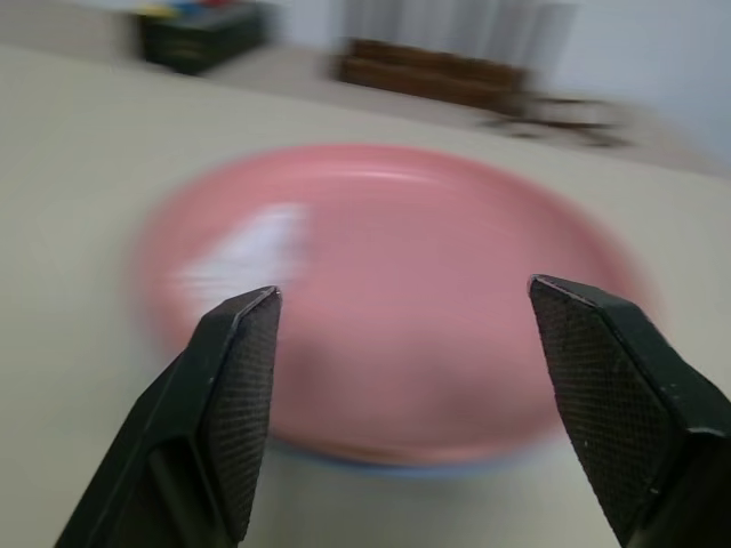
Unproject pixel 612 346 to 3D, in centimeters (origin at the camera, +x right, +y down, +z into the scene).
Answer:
(3.9, 1.2, 6.9)

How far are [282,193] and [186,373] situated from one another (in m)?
0.174

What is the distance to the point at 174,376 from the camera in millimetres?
66

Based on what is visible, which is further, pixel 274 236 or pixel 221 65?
pixel 221 65

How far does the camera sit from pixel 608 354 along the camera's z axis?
0.070 meters

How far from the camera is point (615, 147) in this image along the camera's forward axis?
43.2 cm

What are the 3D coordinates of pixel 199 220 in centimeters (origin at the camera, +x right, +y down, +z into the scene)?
(-7.3, -2.3, 20.2)

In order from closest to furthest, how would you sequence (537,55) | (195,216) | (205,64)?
(195,216), (205,64), (537,55)

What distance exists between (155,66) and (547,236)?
15.51 inches

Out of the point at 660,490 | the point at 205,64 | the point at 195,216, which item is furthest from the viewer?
the point at 205,64

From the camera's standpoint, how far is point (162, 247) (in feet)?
0.615

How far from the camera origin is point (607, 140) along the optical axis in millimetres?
440

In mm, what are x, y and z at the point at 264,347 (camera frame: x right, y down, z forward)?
(-19, 15, 87)

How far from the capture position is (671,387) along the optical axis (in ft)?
0.197

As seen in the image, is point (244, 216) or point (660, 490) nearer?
point (660, 490)

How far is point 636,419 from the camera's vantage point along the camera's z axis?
64mm

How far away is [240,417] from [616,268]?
0.185 meters

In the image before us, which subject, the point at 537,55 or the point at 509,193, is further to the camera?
the point at 537,55

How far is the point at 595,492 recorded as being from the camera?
7.6 centimetres

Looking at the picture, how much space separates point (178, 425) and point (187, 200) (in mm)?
167

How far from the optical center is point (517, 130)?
16.99 inches

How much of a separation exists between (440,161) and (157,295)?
0.549 feet

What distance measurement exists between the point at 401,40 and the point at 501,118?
0.608 ft
